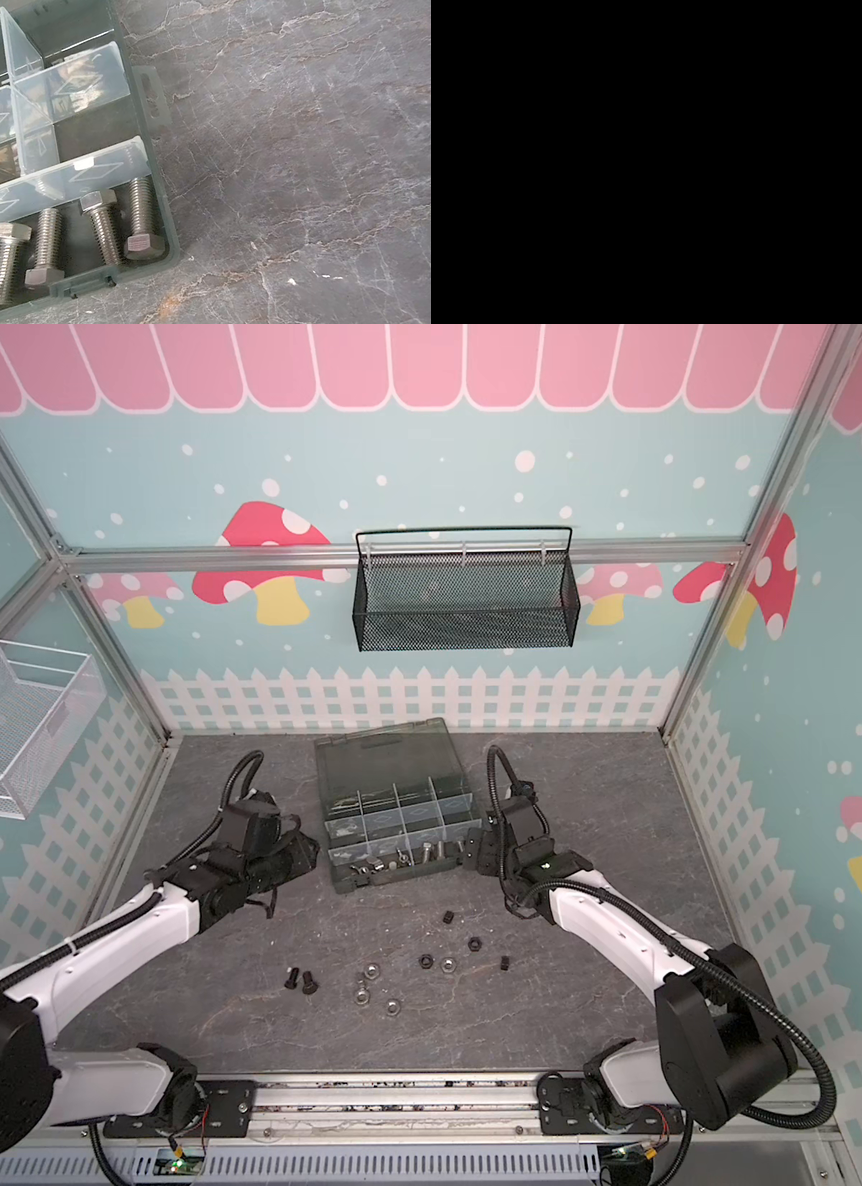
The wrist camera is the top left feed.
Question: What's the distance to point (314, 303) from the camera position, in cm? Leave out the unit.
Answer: 20.9

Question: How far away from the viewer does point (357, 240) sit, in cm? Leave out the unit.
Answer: 22.1

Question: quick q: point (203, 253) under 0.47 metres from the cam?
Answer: Yes

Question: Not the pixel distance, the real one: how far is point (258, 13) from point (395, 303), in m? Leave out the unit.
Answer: 0.210

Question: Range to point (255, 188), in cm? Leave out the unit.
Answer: 23.4

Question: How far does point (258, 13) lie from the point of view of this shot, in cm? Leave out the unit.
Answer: 27.9

